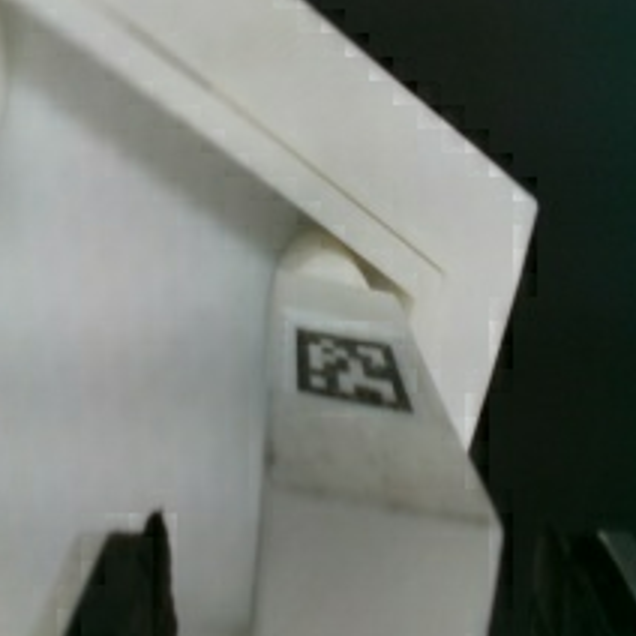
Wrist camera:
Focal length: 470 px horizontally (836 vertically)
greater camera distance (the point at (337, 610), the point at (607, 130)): The point at (607, 130).
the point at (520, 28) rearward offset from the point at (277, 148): 1 in.
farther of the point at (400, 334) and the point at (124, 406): The point at (124, 406).
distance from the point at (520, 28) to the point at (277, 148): 3 in.
